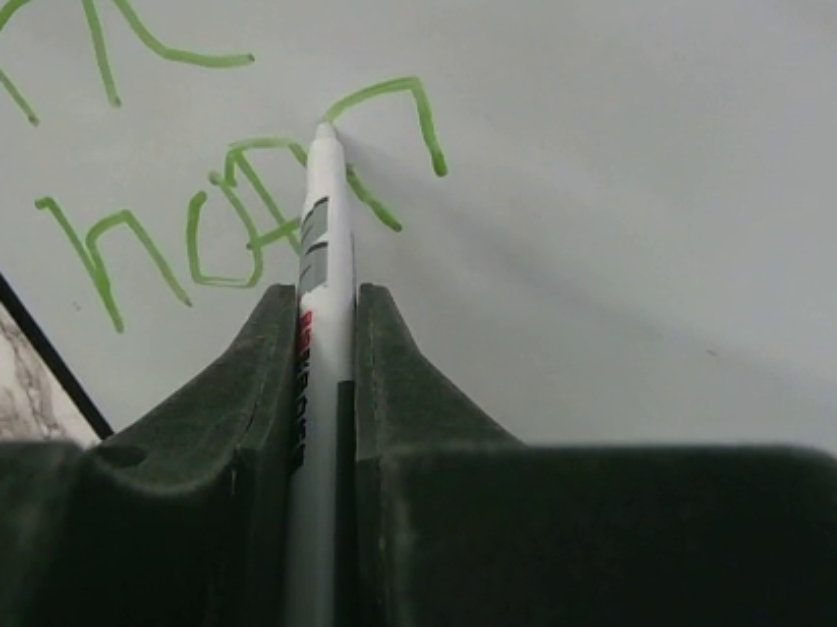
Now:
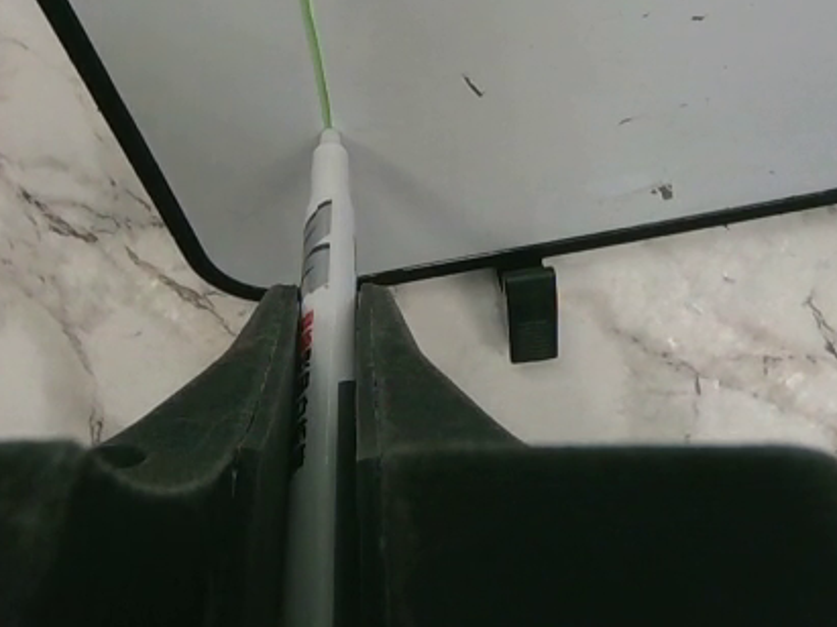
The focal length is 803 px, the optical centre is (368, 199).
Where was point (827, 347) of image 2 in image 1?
out of view
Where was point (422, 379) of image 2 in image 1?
on the gripper
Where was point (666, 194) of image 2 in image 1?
hidden
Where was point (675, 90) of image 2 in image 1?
hidden
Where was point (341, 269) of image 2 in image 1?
on the gripper
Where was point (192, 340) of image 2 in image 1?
out of view
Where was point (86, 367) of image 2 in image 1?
out of view
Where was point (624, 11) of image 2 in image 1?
hidden
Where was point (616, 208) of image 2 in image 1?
hidden
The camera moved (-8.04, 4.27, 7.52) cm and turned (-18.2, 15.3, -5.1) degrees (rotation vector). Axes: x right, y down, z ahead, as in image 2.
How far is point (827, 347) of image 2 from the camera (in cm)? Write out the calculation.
Same point in image 1: out of view, so can't triangulate
Estimated depth ≈ 22.4 cm
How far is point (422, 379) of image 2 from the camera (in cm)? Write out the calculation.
Same point in image 1: it moves with the camera, so can't triangulate
Estimated depth ≈ 10.1 cm
